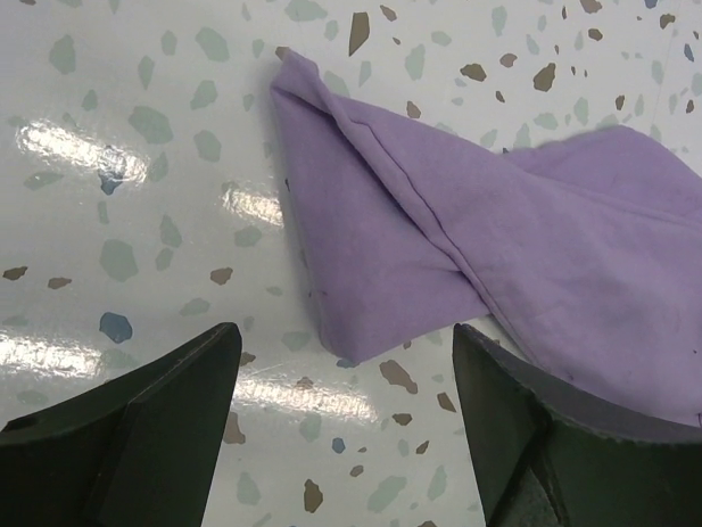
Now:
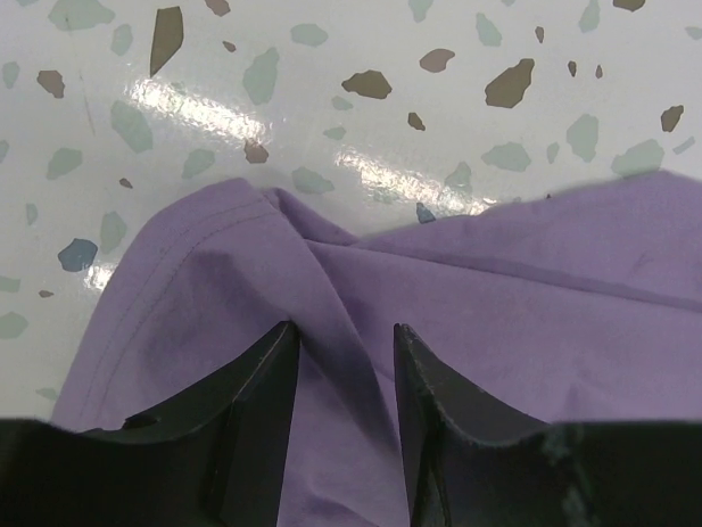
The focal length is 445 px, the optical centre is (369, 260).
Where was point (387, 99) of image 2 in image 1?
[484, 82]
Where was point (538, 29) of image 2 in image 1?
[556, 46]
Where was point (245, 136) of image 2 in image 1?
[407, 100]
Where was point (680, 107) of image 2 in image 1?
[623, 96]
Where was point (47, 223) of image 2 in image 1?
[278, 156]
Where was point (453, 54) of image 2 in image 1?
[516, 57]
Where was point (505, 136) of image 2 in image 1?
[544, 108]
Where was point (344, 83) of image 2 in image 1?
[461, 70]
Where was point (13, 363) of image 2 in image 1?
[250, 267]
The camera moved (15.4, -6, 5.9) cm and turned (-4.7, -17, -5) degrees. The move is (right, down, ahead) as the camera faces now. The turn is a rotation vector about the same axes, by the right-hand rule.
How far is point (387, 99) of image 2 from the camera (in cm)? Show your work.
Same point in image 1: (484, 82)
Lens distortion: small
Corrected for the turn = (484, 82) rotated by (4.7, 17, 5) degrees = (671, 27)
Parallax in x = 671 − 387 = 284 px
Pixels from centre = 671 − 369 = 302 px
Depth = (focal length × move right − pixels from centre × move ahead) / parallax = (445 × 15.4 − 302 × 5.9) / 284 = (6853 − 1781.8) / 284 = 5071.2 / 284 = 17.9 cm
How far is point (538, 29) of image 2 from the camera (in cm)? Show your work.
Same point in image 1: (556, 46)
Lens distortion: small
Corrected for the turn = (556, 46) rotated by (4.7, 17, 5) degrees = (782, -25)
Parallax in x = 782 − 538 = 244 px
Pixels from centre = 782 − 369 = 413 px
Depth = (focal length × move right − pixels from centre × move ahead) / parallax = (445 × 15.4 − 413 × 5.9) / 244 = (6853 − 2436.7) / 244 = 4416.3 / 244 = 18.1 cm
